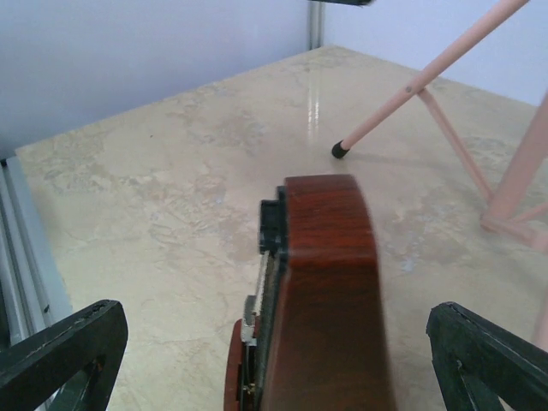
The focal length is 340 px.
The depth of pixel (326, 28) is 32 inches.
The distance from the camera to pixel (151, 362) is 10 inches.
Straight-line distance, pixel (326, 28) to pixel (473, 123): 18 inches.
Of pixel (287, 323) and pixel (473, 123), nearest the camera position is pixel (287, 323).
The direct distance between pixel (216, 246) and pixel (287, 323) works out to 10 inches.
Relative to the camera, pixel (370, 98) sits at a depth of 23 inches.
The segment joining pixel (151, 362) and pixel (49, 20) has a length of 21 inches.
